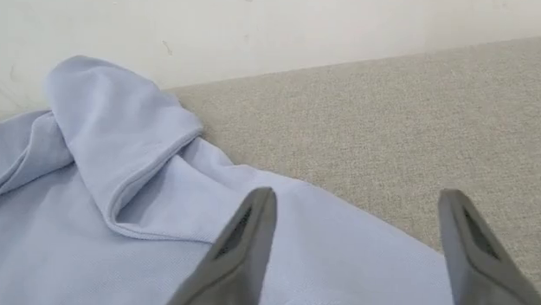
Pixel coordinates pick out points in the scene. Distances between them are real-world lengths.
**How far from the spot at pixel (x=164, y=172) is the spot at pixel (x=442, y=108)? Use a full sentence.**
In the real scene, the spot at pixel (x=442, y=108) and the spot at pixel (x=164, y=172) are separated by 0.212 meters, point to point.

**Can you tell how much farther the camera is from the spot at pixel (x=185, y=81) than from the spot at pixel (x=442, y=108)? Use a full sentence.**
Relative to the camera, the spot at pixel (x=185, y=81) is deeper than the spot at pixel (x=442, y=108) by 0.308 meters.

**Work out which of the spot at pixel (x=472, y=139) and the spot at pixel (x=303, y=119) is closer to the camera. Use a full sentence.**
Measured from the camera, the closer of the spot at pixel (x=472, y=139) and the spot at pixel (x=303, y=119) is the spot at pixel (x=472, y=139).

